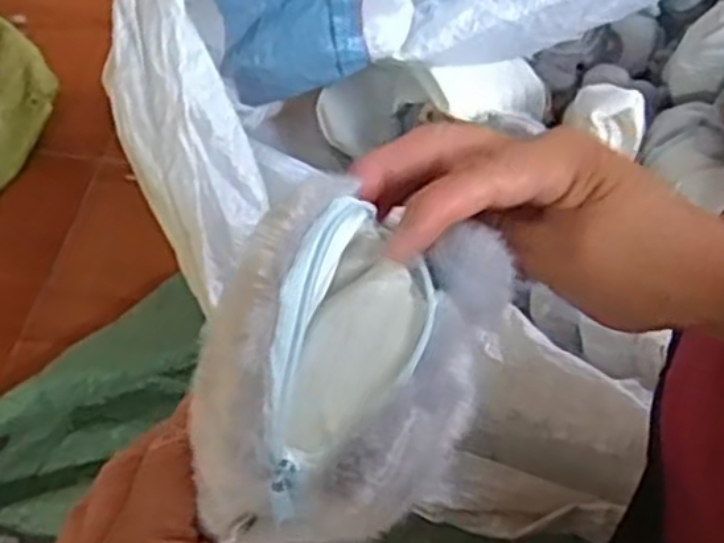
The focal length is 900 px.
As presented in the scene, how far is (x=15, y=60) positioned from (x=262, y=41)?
1.383ft

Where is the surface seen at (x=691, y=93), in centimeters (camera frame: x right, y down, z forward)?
(31.0, -16.8, 82.5)

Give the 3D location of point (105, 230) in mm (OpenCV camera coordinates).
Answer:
(-272, -43, 979)

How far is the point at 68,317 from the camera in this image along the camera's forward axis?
0.938m

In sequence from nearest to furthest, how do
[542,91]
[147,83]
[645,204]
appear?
1. [645,204]
2. [147,83]
3. [542,91]

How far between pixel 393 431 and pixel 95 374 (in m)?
0.610

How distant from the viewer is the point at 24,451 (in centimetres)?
85.0

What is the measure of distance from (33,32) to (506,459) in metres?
0.799

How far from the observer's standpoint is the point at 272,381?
0.250m

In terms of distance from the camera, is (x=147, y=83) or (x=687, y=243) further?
(x=147, y=83)

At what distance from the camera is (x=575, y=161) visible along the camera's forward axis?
31.9 centimetres

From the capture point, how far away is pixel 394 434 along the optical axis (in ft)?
0.790

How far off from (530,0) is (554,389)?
342 mm

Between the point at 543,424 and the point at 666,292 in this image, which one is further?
the point at 543,424

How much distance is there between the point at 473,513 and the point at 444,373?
0.440 metres

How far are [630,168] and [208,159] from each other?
1.363 ft

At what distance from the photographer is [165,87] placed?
0.646 m

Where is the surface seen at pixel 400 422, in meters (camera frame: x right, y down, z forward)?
(0.011, 0.041, 0.245)

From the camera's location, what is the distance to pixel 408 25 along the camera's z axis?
76.0 cm

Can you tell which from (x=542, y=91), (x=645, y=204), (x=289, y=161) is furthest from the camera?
(x=542, y=91)

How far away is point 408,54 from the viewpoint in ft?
2.501

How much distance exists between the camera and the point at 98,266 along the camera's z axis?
95.9cm

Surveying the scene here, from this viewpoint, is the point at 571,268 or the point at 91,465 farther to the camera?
the point at 91,465
